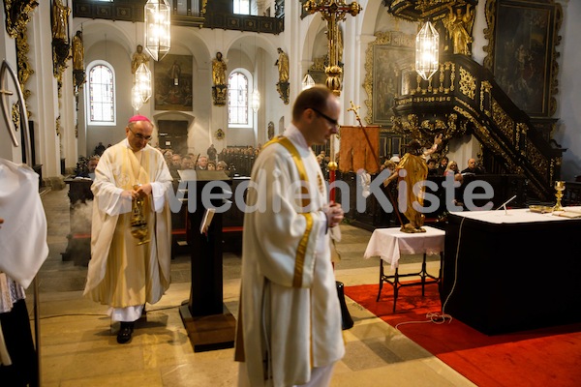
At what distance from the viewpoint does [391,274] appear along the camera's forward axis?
6.64 m

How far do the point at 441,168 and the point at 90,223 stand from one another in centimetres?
892

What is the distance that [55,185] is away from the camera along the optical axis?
14.6 metres

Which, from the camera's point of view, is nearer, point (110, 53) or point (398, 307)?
point (398, 307)

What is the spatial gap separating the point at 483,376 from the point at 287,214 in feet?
7.98

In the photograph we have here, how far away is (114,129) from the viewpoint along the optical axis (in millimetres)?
25766

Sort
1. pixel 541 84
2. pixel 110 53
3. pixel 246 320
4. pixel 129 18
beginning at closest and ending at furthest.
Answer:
pixel 246 320
pixel 541 84
pixel 129 18
pixel 110 53

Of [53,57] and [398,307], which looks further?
[53,57]

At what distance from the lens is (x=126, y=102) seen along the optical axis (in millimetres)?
25891

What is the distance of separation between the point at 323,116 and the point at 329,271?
0.74 m

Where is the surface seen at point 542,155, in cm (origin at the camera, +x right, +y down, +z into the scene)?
(619, -94, 1184)

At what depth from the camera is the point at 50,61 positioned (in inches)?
540

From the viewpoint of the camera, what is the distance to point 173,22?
2212 centimetres

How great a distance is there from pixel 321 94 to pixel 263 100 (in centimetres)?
2655

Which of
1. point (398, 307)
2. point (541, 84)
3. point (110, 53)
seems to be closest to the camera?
point (398, 307)

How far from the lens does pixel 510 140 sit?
11.7 metres

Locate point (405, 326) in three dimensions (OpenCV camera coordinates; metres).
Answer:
(1.11, 1.29, 4.68)

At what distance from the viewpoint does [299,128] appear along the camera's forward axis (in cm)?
232

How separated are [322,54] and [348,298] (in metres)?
17.2

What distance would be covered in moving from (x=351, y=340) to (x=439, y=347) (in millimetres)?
750

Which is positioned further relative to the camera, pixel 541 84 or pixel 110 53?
pixel 110 53

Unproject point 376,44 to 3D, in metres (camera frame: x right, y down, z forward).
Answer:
(2.68, -4.65, 15.10)

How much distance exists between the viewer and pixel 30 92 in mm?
11281
